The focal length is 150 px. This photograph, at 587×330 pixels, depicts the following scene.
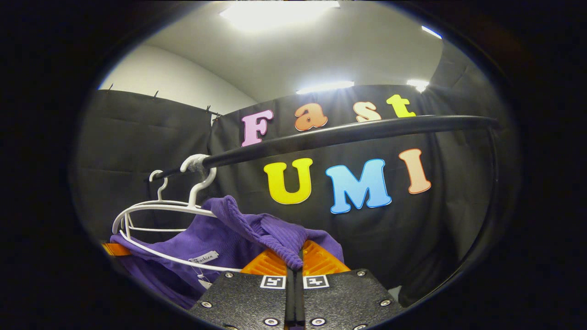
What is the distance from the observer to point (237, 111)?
4.089 feet

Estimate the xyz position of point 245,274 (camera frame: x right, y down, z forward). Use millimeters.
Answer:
(-30, 74, 65)

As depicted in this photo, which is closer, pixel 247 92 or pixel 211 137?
pixel 211 137

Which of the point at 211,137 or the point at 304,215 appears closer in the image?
the point at 304,215

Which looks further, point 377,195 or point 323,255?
point 377,195

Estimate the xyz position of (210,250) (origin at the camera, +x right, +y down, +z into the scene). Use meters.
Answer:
(-0.102, 0.114, 0.133)

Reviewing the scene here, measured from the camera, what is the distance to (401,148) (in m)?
0.75

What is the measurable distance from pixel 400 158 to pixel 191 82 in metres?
2.33

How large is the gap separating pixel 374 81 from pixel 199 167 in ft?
11.48

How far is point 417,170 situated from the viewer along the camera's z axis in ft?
2.24

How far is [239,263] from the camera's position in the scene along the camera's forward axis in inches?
5.30

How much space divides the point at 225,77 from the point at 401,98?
2650 millimetres

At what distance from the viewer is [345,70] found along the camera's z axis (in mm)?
2062

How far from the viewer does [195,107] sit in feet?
3.66

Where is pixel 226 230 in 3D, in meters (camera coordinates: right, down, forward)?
(-0.084, 0.086, 0.153)

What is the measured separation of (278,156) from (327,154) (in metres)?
0.33

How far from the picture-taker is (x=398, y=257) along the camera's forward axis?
0.58m

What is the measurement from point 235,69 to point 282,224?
8.999 ft

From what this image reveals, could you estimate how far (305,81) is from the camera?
2.46m

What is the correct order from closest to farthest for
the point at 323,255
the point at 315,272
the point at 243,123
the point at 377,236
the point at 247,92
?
the point at 315,272, the point at 323,255, the point at 377,236, the point at 243,123, the point at 247,92

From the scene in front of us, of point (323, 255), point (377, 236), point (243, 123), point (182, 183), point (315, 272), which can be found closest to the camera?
point (315, 272)

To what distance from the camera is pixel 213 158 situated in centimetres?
17.5

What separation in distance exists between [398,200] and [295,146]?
0.86 metres
